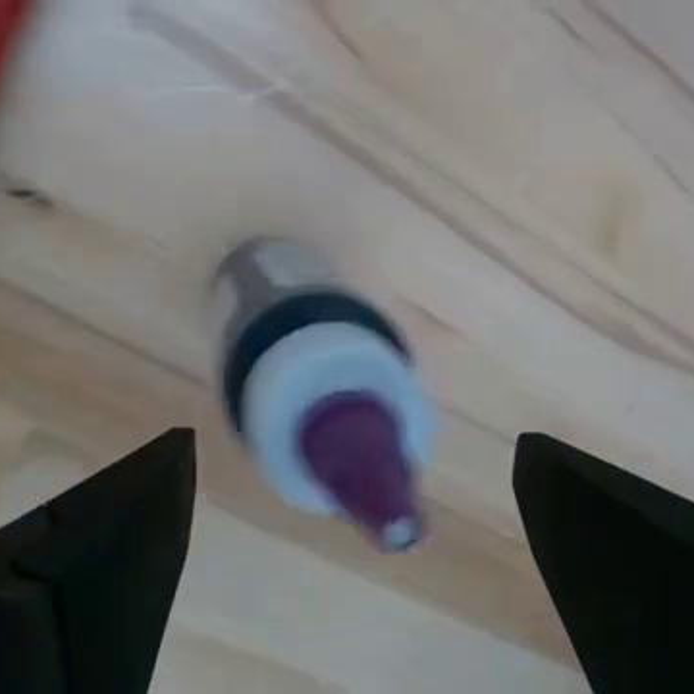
How distant is the purple bottle at pixel x=319, y=394 from the gripper fingertips? 0.023 m.
